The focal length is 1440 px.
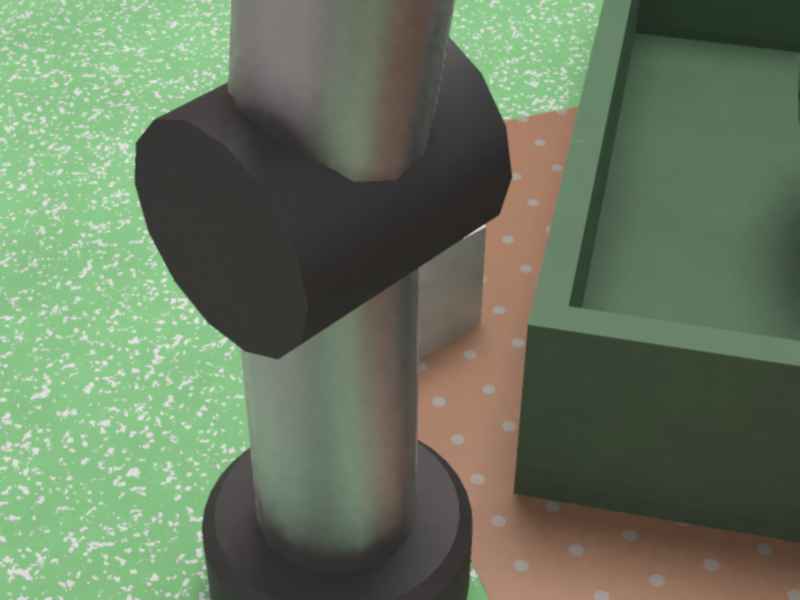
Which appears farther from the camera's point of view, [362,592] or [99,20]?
[99,20]

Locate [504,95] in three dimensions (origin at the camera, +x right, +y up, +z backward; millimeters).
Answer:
(47, 91, -643)

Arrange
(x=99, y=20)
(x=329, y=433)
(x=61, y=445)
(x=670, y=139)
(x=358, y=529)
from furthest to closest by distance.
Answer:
(x=99, y=20)
(x=670, y=139)
(x=61, y=445)
(x=358, y=529)
(x=329, y=433)

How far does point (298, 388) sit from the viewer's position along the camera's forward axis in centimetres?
35.5

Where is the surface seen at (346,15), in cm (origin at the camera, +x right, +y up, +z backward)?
(-1.0, 5.5, -27.6)

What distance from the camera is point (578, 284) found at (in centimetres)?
47.1

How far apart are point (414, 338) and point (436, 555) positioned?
0.08 metres

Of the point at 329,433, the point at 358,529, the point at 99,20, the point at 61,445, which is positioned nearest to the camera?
the point at 329,433

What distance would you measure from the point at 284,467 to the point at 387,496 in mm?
31

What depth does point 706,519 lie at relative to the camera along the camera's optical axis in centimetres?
45.7

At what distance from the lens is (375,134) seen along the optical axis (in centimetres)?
30.1

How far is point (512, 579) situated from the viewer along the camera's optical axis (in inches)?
17.46

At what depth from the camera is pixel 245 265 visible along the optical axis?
31.8 cm

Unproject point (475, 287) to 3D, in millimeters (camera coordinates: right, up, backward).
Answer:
(27, 4, -516)

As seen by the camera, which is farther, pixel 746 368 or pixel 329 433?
pixel 746 368

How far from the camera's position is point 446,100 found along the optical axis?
1.066 feet

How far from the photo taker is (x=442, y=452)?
19.00 inches

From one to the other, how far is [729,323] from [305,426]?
21.9 cm

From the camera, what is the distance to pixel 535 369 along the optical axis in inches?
16.95

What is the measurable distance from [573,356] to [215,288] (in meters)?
0.13

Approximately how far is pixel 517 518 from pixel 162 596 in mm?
114

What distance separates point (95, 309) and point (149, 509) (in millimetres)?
101

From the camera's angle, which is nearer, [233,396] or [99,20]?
[233,396]
